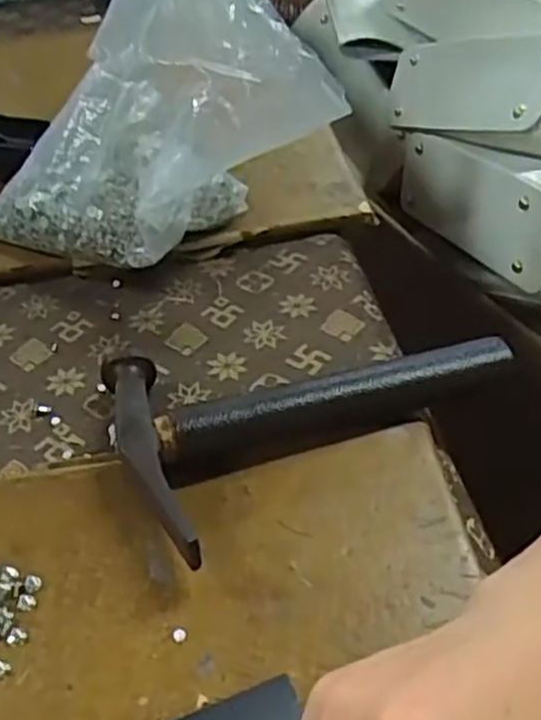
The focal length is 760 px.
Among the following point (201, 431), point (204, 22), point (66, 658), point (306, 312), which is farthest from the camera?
point (306, 312)

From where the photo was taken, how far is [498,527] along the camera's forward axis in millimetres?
630

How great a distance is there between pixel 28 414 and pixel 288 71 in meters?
0.234

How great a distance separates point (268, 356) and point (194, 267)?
3.88 inches

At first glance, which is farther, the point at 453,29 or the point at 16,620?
the point at 453,29

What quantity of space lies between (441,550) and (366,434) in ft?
0.232

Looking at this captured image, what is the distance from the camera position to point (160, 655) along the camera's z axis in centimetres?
31.1

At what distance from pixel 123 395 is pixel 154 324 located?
0.096 meters

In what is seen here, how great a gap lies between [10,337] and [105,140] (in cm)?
13.4

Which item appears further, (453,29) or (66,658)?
(453,29)

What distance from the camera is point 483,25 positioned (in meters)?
0.717

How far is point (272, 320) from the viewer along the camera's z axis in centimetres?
46.3

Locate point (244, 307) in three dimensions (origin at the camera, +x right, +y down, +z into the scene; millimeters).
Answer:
(-16, -33, 474)

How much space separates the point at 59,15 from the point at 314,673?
0.778 meters

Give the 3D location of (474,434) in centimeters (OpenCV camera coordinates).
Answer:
(17.0, 6.3, 64.5)

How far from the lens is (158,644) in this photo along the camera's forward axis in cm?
31.4

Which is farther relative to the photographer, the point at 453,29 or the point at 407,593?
the point at 453,29

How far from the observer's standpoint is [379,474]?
0.372 meters

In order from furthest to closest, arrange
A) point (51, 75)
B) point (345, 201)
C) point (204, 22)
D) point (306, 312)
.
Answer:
1. point (51, 75)
2. point (345, 201)
3. point (306, 312)
4. point (204, 22)

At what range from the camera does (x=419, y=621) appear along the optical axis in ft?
1.045

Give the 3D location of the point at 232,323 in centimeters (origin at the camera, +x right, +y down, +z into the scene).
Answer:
(-2.3, -2.2, 46.5)

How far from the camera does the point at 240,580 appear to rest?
0.334 meters

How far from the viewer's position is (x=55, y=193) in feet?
1.588
